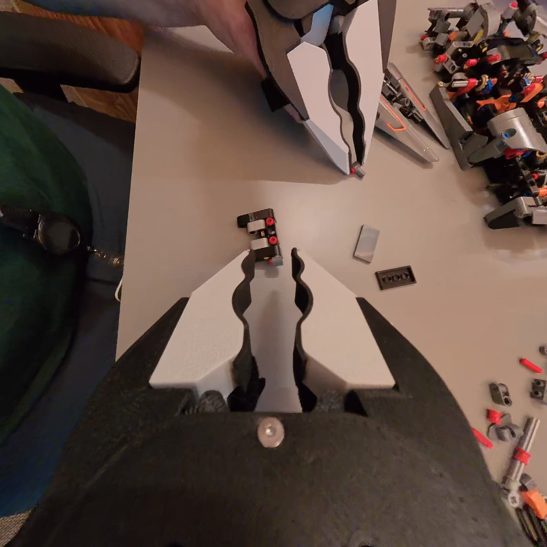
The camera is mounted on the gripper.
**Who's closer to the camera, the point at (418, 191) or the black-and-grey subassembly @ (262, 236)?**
The black-and-grey subassembly @ (262, 236).

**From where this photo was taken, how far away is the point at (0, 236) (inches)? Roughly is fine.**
6 inches.

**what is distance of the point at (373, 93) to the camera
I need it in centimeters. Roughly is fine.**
17 centimeters.

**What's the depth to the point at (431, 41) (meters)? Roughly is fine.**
0.27 meters.

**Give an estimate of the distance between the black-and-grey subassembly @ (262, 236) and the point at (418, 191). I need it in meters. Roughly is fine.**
0.16 meters.

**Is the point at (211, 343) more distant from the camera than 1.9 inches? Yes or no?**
Yes.

